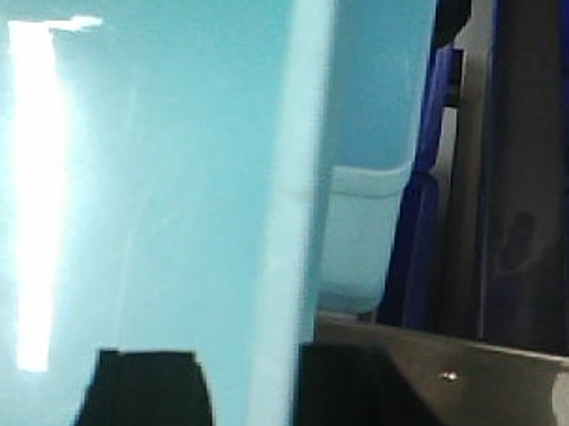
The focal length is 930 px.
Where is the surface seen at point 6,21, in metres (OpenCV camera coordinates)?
(-0.065, -0.045, 0.215)

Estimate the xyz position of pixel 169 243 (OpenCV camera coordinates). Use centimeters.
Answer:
(-2.5, 0.7, 20.6)

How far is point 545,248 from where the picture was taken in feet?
1.526

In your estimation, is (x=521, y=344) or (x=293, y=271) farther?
(x=521, y=344)

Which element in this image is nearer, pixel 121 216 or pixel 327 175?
pixel 327 175

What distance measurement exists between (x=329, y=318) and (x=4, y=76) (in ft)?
0.825

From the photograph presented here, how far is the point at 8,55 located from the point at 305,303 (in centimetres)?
13.5

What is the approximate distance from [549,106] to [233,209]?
0.368 m

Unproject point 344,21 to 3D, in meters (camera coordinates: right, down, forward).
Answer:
(0.008, -0.025, 0.123)

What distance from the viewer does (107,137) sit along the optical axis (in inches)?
8.30

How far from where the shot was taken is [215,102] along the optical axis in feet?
0.705

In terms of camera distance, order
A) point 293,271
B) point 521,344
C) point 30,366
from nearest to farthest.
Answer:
point 293,271 → point 30,366 → point 521,344

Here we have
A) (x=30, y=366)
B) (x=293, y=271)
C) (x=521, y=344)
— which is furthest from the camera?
(x=521, y=344)

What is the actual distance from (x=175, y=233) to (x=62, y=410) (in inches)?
1.74

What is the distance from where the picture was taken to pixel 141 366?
0.102 metres

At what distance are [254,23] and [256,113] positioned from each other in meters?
0.024

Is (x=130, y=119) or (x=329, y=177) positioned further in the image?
(x=130, y=119)

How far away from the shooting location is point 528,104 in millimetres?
532

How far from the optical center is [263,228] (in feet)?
0.671

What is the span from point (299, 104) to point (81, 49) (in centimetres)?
11.4

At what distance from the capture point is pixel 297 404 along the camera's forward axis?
99 millimetres

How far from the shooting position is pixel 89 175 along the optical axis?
0.209 metres

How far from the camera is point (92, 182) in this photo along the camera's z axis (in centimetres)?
20.9
